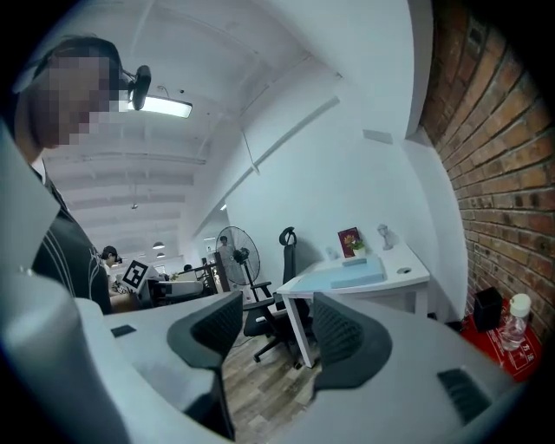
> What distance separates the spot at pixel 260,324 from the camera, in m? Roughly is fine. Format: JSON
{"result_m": 0.87}
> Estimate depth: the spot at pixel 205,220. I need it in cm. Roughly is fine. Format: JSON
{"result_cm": 295}
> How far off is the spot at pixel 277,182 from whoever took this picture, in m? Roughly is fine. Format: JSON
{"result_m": 1.44}
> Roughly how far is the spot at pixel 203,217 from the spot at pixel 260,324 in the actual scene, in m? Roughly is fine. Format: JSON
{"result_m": 2.82}
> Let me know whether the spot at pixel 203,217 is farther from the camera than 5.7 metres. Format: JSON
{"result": false}
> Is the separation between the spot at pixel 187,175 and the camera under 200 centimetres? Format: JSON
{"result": false}
